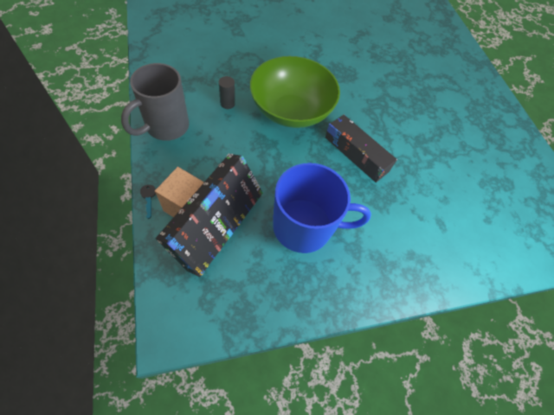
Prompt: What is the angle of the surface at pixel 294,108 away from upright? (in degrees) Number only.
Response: 90

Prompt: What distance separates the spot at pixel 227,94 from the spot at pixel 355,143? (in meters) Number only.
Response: 0.224

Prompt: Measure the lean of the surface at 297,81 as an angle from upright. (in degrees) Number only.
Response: 47

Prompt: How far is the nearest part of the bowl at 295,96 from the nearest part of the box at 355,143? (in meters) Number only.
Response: 0.012

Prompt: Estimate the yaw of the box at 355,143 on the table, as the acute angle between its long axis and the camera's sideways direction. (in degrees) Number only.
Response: 48

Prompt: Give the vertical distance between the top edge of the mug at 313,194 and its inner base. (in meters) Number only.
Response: 0.087

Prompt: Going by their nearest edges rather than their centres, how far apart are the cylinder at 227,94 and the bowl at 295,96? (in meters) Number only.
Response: 0.025

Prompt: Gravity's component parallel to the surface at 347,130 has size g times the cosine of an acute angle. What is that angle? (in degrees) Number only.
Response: 90

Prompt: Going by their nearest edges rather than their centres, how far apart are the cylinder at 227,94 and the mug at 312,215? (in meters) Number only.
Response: 0.203

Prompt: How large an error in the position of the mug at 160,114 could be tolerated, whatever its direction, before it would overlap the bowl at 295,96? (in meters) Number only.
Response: 0.105

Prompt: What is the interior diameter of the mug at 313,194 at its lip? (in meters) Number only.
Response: 0.088

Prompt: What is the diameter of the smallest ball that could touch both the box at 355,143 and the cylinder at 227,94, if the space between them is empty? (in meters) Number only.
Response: 0.167

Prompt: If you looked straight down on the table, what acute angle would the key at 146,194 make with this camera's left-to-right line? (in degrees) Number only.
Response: 79

